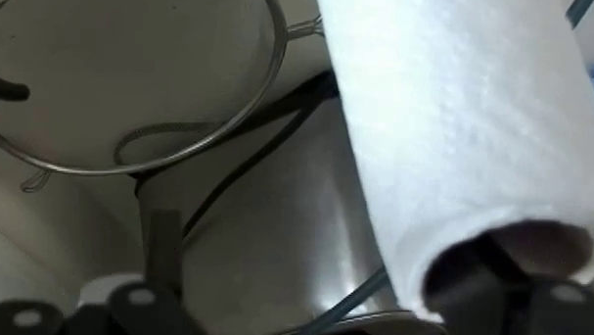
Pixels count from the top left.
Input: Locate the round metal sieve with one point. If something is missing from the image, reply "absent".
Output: 124,53
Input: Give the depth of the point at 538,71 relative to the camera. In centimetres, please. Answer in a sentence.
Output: In this image, the depth of the point at 538,71 is roughly 15.6 centimeters.
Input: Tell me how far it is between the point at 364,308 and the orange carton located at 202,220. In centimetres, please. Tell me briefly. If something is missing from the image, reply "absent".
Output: absent
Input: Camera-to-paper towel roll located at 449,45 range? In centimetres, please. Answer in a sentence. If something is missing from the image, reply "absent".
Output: From the viewpoint of this photo, the paper towel roll located at 449,45 is 15.6 centimeters away.
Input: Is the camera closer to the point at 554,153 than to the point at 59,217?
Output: yep
